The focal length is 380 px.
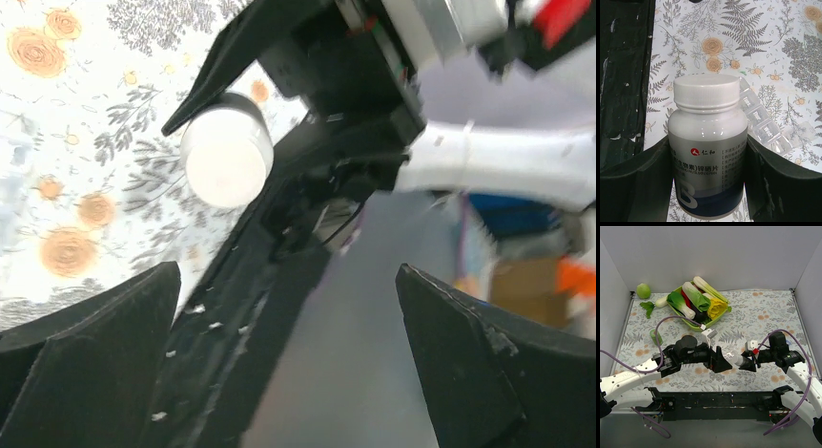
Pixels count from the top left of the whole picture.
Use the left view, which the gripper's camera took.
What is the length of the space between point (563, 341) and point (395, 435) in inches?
21.46

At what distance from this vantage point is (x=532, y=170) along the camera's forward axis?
1.204 feet

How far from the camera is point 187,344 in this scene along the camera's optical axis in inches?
13.92

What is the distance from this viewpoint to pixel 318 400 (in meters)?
0.448

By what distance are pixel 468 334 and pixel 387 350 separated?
0.501 metres

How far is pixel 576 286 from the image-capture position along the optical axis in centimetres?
185.2

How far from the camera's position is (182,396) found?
13.35 inches

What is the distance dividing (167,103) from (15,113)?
0.135m

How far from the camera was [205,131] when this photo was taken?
0.593ft

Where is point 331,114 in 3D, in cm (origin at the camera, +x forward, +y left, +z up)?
(23.4, -2.1, 6.8)

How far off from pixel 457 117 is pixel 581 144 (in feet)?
1.029

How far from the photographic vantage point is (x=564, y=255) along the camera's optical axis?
2099mm

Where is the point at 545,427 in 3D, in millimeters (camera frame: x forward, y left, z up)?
(66, -44, -36)

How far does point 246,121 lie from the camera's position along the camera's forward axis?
193 mm

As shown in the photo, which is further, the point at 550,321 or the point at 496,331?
the point at 550,321

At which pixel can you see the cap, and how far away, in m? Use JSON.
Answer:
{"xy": [226, 159], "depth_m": 0.178}

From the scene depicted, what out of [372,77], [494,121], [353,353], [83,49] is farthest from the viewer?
[494,121]

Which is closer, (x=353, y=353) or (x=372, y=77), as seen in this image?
(x=372, y=77)
